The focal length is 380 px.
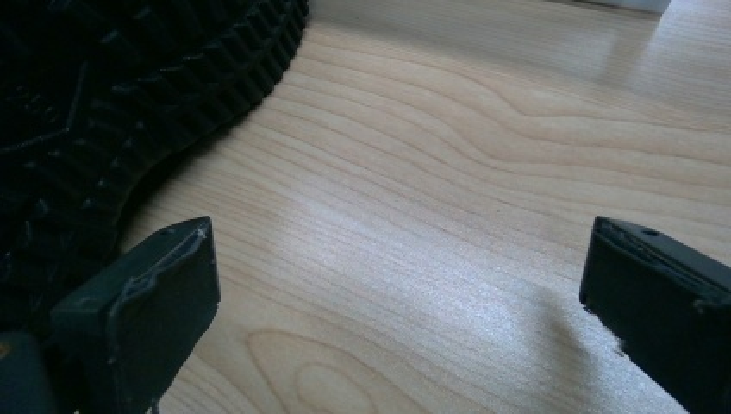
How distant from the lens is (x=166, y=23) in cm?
12.1

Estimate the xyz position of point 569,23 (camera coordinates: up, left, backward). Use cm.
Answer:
(8.3, -9.3, -16.8)

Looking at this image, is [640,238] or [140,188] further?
[140,188]

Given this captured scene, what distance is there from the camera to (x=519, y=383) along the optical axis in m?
0.100

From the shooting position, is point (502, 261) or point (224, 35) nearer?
point (502, 261)

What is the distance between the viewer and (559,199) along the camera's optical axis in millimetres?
126

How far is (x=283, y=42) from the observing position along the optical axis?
0.175 meters

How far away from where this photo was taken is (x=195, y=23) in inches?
5.02

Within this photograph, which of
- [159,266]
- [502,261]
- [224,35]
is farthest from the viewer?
[224,35]

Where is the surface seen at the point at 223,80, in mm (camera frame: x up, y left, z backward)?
(49, 55, -146)

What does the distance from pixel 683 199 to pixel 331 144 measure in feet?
0.402

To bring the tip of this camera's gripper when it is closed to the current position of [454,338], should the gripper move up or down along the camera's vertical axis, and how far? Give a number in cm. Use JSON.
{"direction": "down", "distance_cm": 3.2}

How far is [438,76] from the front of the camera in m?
0.163

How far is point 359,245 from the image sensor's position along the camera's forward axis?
128 millimetres

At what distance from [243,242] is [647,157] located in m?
0.145

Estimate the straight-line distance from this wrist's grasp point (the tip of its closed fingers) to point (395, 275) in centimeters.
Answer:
1.8

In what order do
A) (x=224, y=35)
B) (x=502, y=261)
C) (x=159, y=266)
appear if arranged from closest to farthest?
(x=159, y=266), (x=502, y=261), (x=224, y=35)

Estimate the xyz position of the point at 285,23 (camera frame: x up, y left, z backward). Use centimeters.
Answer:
(8.4, 3.6, -17.0)

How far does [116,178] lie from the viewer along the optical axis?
12.6cm

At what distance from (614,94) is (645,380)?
10.4cm

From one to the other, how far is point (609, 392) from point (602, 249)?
0.044 m

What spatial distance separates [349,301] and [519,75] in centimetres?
11.6

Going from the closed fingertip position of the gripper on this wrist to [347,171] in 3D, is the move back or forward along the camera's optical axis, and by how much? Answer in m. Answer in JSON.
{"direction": "forward", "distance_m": 0.032}

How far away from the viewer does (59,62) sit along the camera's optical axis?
0.105m

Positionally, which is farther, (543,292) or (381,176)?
(381,176)

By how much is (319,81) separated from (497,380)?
0.456 ft

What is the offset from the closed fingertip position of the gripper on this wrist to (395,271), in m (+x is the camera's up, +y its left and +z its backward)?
(-0.015, -0.001, -0.009)
